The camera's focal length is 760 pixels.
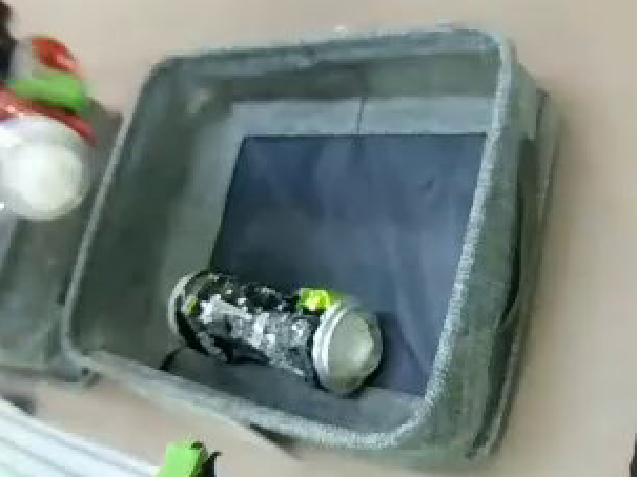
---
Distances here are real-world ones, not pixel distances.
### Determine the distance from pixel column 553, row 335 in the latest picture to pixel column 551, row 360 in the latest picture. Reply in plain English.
The distance from pixel column 553, row 335 in the latest picture to pixel column 551, row 360 in the latest picture is 1.4 cm.

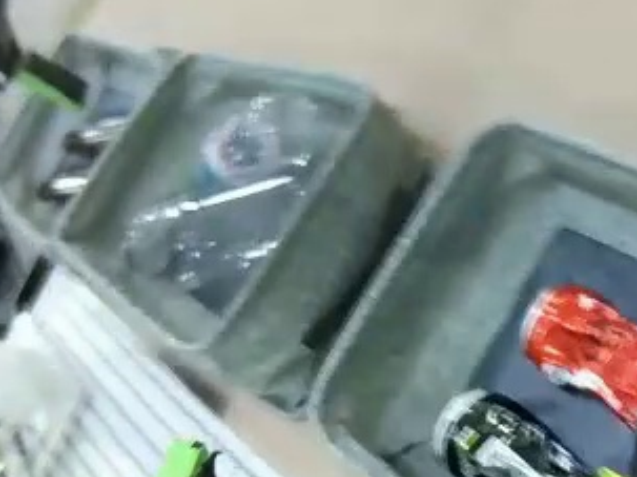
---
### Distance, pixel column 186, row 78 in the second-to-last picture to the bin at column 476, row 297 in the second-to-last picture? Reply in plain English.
The direct distance between pixel column 186, row 78 in the second-to-last picture and the bin at column 476, row 297 in the second-to-last picture works out to 29.2 cm.

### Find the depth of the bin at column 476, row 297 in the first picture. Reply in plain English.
The camera is separated from the bin at column 476, row 297 in the first picture by 35.8 cm.

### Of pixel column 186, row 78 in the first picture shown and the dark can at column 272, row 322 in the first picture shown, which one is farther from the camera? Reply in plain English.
Checking the dark can at column 272, row 322 in the first picture shown against pixel column 186, row 78 in the first picture shown, the farther from the camera turns out to be pixel column 186, row 78 in the first picture shown.

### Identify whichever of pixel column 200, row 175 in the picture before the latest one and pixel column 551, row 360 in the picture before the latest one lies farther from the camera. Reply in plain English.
Between pixel column 200, row 175 in the picture before the latest one and pixel column 551, row 360 in the picture before the latest one, the more distant from the lens is pixel column 200, row 175 in the picture before the latest one.

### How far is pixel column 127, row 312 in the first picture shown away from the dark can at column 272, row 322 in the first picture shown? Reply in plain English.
The distance of pixel column 127, row 312 in the first picture shown from the dark can at column 272, row 322 in the first picture shown is about 14.8 cm.

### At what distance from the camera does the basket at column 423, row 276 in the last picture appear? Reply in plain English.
The camera is separated from the basket at column 423, row 276 in the last picture by 46.8 cm.

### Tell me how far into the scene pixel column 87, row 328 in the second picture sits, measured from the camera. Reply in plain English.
Along the camera's viewing axis, pixel column 87, row 328 in the second picture is 101.0 cm out.

